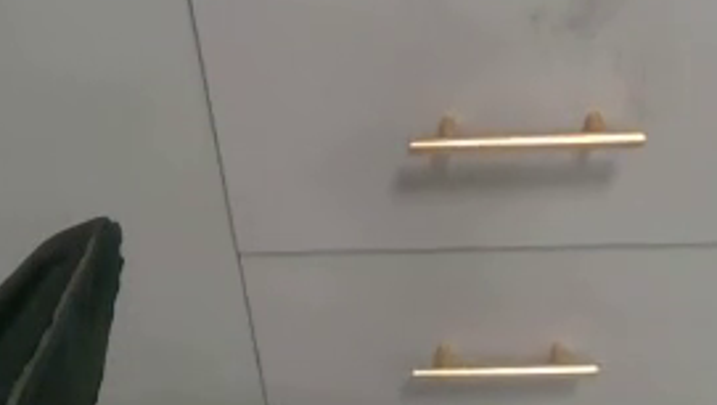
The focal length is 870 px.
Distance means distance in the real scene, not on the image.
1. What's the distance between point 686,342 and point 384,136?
Just about 12.2 inches.
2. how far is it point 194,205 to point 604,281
Approximately 12.1 inches.
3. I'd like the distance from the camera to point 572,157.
The camera is 22.9 inches from point 572,157.
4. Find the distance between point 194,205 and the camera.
Estimated at 24.7 inches.
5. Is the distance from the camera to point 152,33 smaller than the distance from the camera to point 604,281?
Yep.
